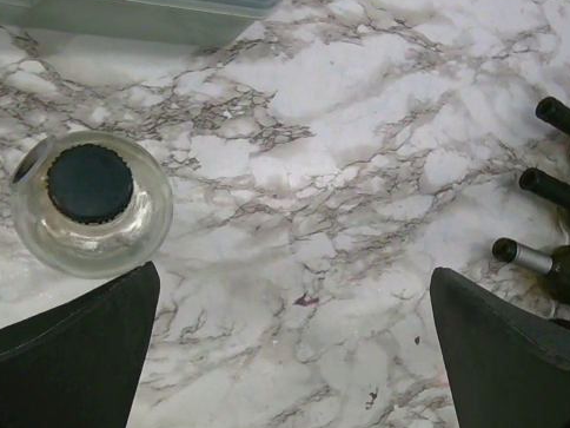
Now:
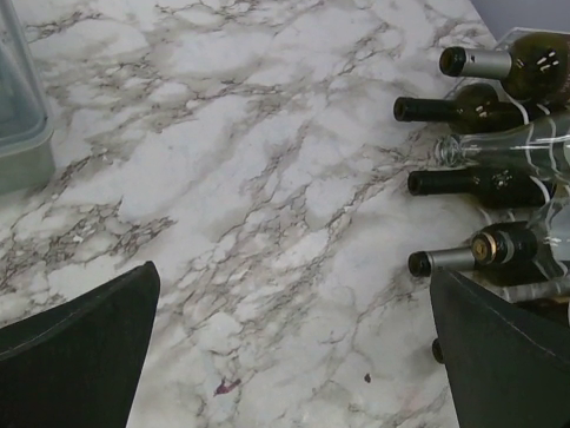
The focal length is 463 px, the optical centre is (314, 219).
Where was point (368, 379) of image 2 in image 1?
[417, 341]
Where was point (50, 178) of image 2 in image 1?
[221, 46]
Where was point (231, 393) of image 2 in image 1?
[308, 307]
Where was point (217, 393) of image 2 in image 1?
[296, 303]
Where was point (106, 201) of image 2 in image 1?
[262, 89]
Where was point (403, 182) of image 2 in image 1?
[508, 181]
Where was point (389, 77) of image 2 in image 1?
[532, 79]
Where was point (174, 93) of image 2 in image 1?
[351, 11]
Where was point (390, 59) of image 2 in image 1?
[539, 62]
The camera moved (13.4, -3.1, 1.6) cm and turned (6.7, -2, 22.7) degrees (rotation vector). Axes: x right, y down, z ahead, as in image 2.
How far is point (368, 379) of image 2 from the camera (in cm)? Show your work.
Match in image 1: (417, 341)
Lens distortion: small
With the camera's turn undone = (417, 341) rotated by (-6.7, 2, -22.7) degrees = (489, 346)
Disparity in x = 489 - 368 = 121 px
Pixels from centre = 489 - 314 = 175 px
Depth = (focal length * move right - pixels from centre * move ahead) / disparity = (463 * 13.4 - 175 * 1.6) / 121 = (6204.2 - 280) / 121 = 5924.2 / 121 = 49.0 cm
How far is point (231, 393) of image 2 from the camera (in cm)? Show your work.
Match in image 1: (308, 307)
Lens distortion: small
With the camera's turn undone = (308, 307) rotated by (-6.7, 2, -22.7) degrees = (370, 355)
Disparity in x = 370 - 231 = 139 px
Pixels from centre = 370 - 314 = 56 px
Depth = (focal length * move right - pixels from centre * move ahead) / disparity = (463 * 13.4 - 56 * 1.6) / 139 = (6204.2 - 89.6) / 139 = 6114.6 / 139 = 44.0 cm
